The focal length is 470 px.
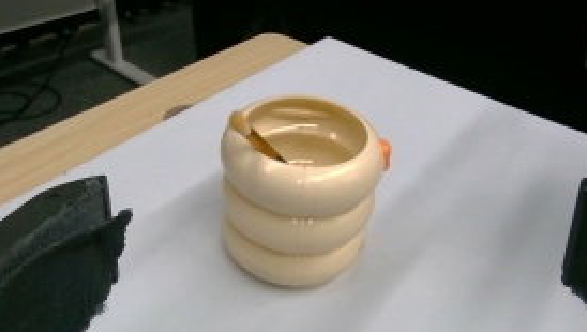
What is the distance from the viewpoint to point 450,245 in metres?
0.362

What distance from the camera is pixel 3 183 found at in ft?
1.327

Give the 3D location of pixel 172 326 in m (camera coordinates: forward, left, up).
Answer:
(0.289, 0.075, -0.100)

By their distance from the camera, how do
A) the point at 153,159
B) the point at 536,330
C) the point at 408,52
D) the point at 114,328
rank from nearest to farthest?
the point at 114,328 → the point at 536,330 → the point at 153,159 → the point at 408,52

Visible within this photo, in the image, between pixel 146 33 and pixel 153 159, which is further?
pixel 146 33

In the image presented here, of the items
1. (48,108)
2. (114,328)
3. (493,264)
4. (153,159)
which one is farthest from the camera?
(48,108)

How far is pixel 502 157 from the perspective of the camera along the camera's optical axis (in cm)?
45.9

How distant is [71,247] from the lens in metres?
0.073

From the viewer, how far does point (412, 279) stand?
333mm

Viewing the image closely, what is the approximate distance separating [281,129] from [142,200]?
0.426ft

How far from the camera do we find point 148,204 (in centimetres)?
36.9

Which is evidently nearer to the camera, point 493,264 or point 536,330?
point 536,330

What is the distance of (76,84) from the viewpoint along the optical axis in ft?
5.966

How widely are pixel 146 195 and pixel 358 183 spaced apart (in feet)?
0.621

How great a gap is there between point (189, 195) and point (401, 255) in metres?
0.174

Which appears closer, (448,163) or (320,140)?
(320,140)

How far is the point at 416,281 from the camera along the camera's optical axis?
1.088 ft

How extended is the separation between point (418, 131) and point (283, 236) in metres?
0.258

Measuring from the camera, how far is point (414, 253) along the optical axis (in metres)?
0.352

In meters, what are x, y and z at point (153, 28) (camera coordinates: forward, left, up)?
(2.279, 0.688, 0.673)

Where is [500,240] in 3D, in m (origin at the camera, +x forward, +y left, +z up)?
(0.370, -0.165, -0.060)

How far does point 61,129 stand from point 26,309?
465 mm

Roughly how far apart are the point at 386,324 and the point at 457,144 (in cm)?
23.6
